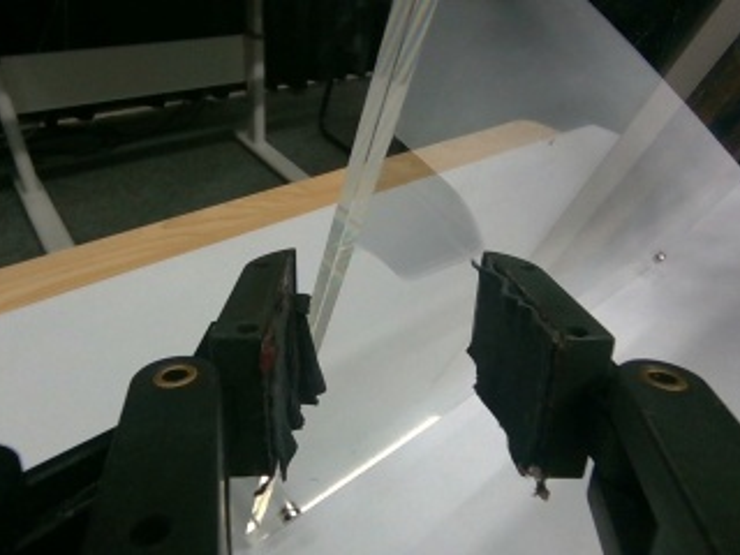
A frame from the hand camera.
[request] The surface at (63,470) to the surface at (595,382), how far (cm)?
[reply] 7.5 centimetres
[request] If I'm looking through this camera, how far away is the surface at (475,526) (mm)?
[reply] 204 millimetres
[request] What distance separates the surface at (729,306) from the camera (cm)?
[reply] 34.8 centimetres
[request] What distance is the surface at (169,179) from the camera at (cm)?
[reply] 163.0 centimetres
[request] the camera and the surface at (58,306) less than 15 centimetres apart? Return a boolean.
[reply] False
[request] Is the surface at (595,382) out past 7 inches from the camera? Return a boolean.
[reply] False
